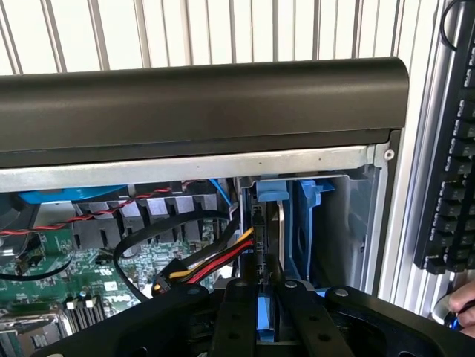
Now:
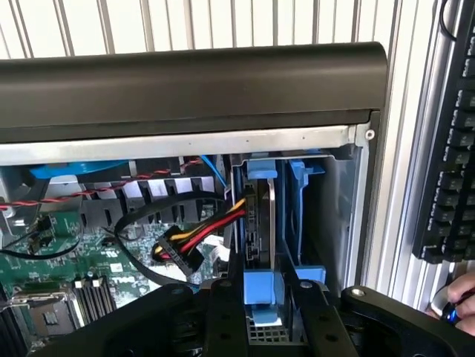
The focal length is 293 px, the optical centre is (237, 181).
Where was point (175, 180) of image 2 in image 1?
[176, 198]
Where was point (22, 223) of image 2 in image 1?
[11, 253]
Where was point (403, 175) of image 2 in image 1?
[404, 185]
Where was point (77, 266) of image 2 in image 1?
[69, 286]
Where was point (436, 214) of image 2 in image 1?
[439, 224]
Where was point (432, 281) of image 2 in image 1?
[433, 291]
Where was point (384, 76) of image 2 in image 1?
[405, 94]
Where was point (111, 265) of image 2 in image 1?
[105, 284]
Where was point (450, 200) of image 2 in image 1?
[452, 210]
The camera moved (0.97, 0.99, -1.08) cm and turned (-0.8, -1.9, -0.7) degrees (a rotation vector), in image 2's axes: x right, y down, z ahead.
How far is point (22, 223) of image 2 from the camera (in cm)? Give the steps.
In image 1: (11, 253)
Lens distortion: small
With the camera's turn undone = (11, 253) rotated by (0.8, 1.9, 0.7) degrees = (26, 244)
Shift in y = 244 - 223 = 21 px
Pixels from centre = 244 - 181 = 63 px
Depth = (focal length * move down - pixels from centre * move ahead) / shift = (293 * 0.99 - 63 * (-1.08)) / 21 = (290.07 - (-68.04)) / 21 = 358.11 / 21 = 17.1 cm
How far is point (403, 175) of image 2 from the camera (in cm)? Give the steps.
In image 1: (404, 185)
Lens distortion: small
With the camera's turn undone = (404, 185) rotated by (0.8, 1.9, 0.7) degrees = (417, 183)
Shift in x = 417 - 403 = 14 px
Pixels from centre = 417 - 237 = 180 px
Depth = (focal length * move right - pixels from centre * move ahead) / shift = (293 * 0.97 - 180 * (-1.08)) / 14 = (284.21 - (-194.4)) / 14 = 478.61 / 14 = 34.2 cm
